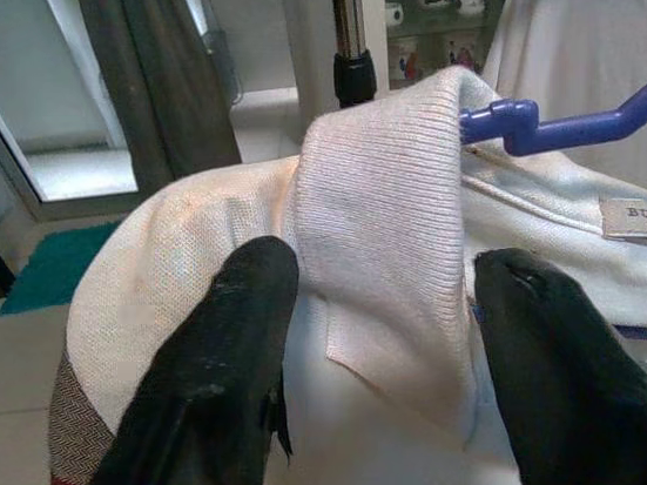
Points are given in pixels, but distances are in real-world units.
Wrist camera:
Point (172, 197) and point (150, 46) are 98.6 cm apart.
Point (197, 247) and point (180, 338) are 5.7 cm apart.
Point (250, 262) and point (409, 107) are 4.5 cm apart.
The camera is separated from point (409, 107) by 9.5 cm.
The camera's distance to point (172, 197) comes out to 13.2 cm.
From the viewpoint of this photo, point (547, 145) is 9.7 cm away.
